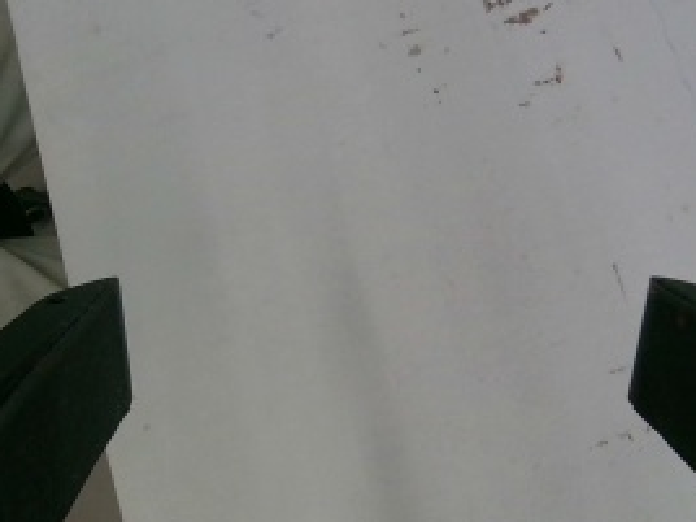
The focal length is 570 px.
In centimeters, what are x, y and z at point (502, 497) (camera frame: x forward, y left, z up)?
(23.7, -6.5, -9.9)

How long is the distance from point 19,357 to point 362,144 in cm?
21.2

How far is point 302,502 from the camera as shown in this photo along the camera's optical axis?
0.777ft

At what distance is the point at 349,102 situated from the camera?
26.6cm

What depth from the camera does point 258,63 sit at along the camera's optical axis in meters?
0.27

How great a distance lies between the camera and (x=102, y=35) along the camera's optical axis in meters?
0.27

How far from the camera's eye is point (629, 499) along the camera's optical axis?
238mm

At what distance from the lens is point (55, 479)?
0.07m

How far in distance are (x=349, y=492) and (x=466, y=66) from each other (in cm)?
20.0

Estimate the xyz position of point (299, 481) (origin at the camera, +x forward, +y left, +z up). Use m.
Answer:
(0.238, 0.021, -0.094)

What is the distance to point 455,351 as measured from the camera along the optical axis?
247 mm

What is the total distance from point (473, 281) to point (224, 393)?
0.394 ft

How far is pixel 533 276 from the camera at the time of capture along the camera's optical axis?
0.25 m

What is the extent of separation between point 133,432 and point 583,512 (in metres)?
0.19

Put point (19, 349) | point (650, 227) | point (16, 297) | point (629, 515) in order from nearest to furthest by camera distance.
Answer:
point (19, 349) < point (629, 515) < point (650, 227) < point (16, 297)

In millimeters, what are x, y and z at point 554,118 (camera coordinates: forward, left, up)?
(265, -95, 66)

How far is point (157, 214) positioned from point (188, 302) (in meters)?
0.04

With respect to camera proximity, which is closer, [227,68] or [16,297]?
[227,68]

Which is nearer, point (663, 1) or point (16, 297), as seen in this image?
point (663, 1)

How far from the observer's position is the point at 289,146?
262 millimetres

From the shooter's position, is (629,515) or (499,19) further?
(499,19)

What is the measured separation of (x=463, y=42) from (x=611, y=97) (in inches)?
2.88

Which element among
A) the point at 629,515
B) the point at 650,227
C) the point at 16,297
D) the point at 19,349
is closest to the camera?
the point at 19,349
